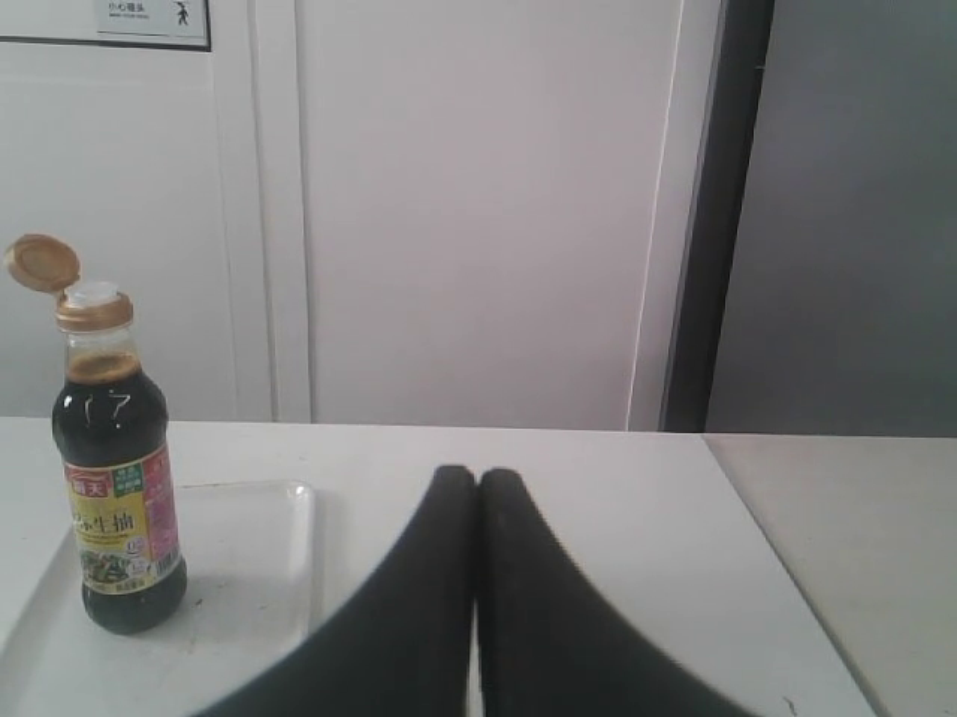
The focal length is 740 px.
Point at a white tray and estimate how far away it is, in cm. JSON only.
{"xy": [247, 534], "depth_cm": 62.4}
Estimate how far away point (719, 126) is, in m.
1.05
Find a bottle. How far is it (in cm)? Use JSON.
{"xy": [111, 417], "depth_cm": 45.7}
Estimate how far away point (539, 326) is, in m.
1.23
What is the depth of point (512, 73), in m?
1.07
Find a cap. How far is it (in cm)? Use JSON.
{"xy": [41, 262], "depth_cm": 44.1}
